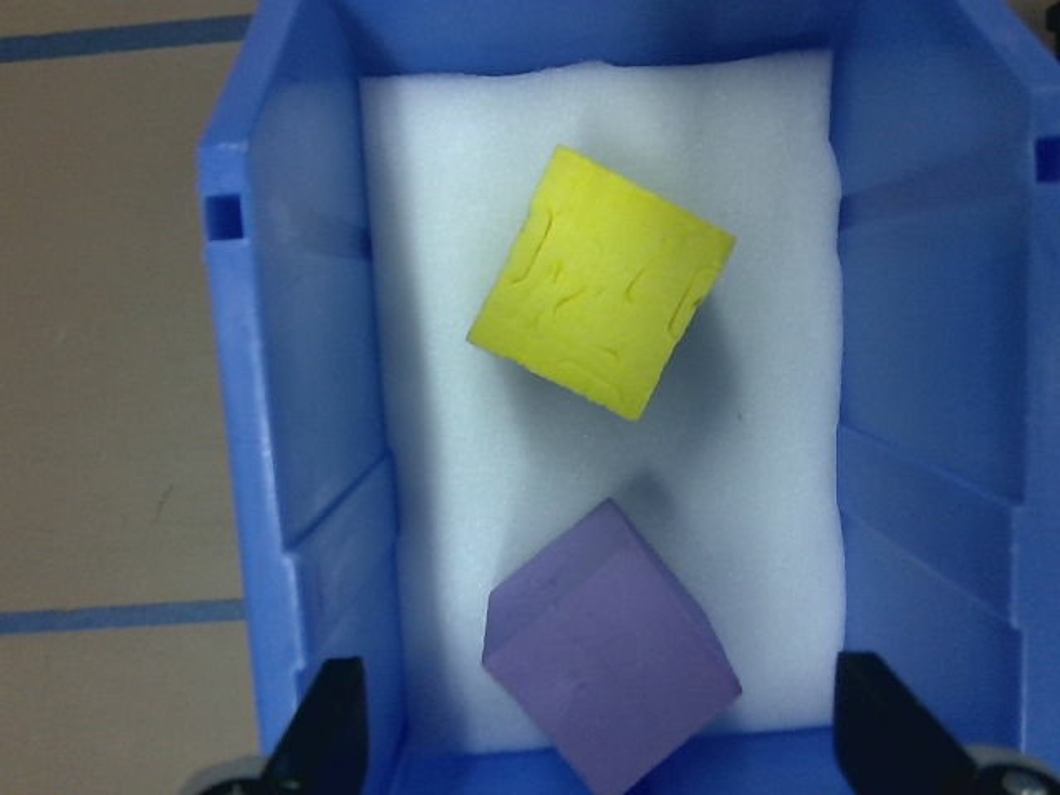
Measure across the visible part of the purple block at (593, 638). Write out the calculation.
Actual size ~ 8.1 cm
Edges: (530, 561), (681, 744)
Size in pixels = sqrt((681 - 530)**2 + (744 - 561)**2) = 237 px
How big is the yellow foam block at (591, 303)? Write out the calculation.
Actual size ~ 6.1 cm
Edges: (553, 380), (648, 190)
Size in pixels = sqrt((648 - 553)**2 + (380 - 190)**2) = 212 px
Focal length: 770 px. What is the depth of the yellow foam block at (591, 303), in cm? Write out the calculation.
Depth = focal length * actual size / size in pixels = 770 * 6.1 / 212 = 22.2 cm
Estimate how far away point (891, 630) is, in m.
0.257
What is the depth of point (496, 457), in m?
0.291
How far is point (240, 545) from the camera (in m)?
0.188
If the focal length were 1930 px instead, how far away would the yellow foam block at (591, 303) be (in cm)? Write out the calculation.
Depth = focal length * actual size / size in pixels = 1930 * 6.1 / 212 = 55.5 cm
